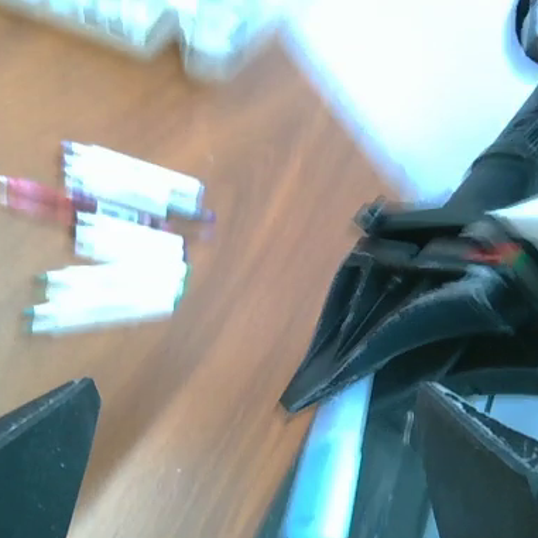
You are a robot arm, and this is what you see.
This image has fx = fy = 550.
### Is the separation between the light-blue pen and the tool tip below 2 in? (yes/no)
No

